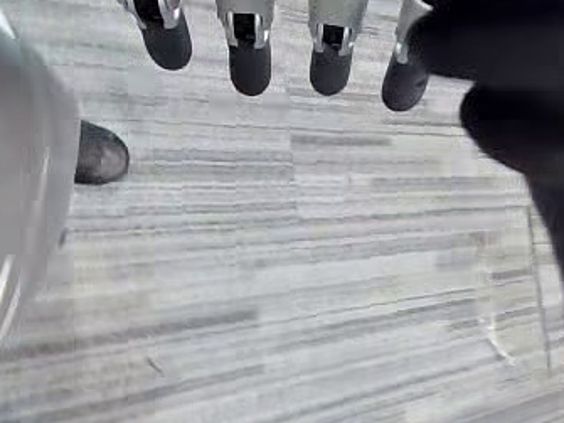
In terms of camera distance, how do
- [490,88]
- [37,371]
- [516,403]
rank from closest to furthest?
[490,88]
[37,371]
[516,403]

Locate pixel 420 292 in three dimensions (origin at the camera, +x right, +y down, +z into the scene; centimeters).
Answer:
(20.5, 12.0, 74.4)

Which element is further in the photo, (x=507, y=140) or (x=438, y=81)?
(x=438, y=81)

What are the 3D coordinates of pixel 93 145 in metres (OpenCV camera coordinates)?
(-0.197, -0.071, 0.569)

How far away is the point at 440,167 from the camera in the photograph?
2.569 ft

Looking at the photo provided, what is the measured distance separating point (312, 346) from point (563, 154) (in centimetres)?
62.8

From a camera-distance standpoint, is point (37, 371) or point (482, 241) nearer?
point (37, 371)

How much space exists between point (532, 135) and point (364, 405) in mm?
676

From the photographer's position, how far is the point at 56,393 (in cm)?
57.3

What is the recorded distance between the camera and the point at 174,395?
612mm

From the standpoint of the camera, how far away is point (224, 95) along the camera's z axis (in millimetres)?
668

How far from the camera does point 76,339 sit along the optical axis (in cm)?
58.4

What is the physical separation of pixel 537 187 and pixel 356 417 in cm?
66.3

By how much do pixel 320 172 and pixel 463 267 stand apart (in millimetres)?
283

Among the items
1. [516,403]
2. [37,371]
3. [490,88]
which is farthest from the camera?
[516,403]

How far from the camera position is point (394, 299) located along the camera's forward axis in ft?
2.384

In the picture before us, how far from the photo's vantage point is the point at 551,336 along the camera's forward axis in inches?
32.63

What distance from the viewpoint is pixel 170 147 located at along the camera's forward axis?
25.09 inches

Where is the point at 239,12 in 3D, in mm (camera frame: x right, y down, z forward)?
(-13, -63, 160)

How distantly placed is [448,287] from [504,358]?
0.153m

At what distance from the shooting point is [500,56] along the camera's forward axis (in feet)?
0.222

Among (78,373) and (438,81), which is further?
(438,81)

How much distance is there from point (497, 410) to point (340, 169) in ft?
1.458
